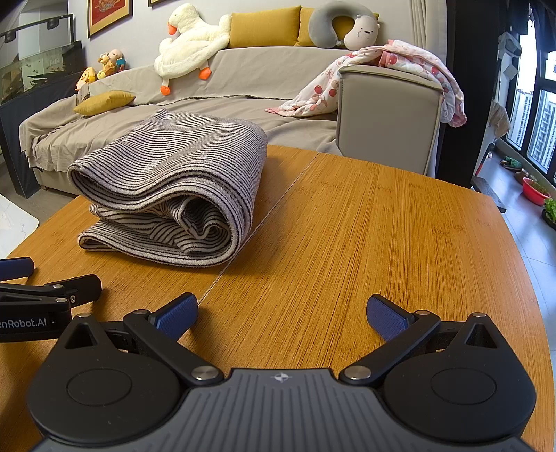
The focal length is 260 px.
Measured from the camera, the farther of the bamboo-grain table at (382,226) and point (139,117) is point (139,117).
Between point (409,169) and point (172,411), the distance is 632 mm.
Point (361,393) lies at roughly 49 mm from the camera.
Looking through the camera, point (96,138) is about 871 mm away.
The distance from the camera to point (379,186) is 275 mm.
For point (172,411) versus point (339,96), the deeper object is point (339,96).
